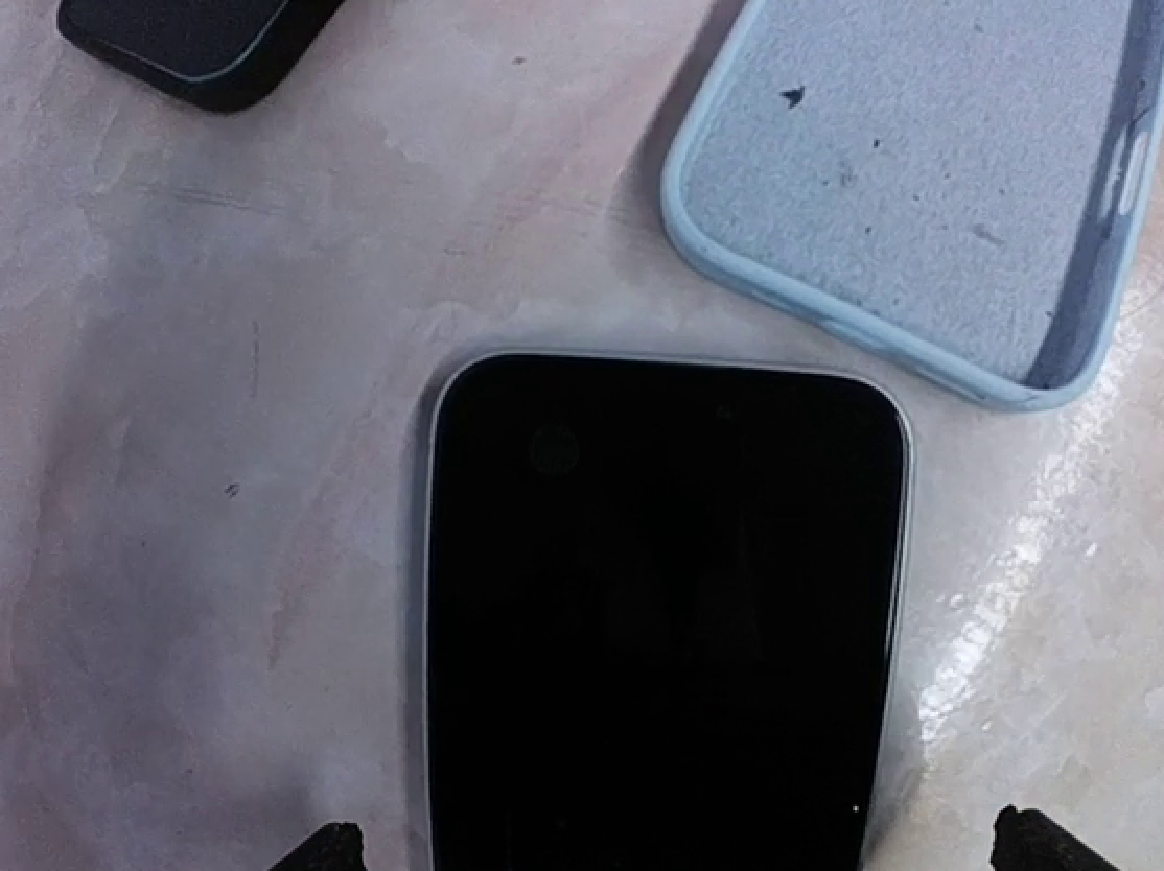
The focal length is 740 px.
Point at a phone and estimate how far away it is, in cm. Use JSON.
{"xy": [665, 544], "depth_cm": 10.5}
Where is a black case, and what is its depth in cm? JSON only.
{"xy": [216, 53], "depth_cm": 9.9}
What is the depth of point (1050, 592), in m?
0.116
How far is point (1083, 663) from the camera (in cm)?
11.7
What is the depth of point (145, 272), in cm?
11.2
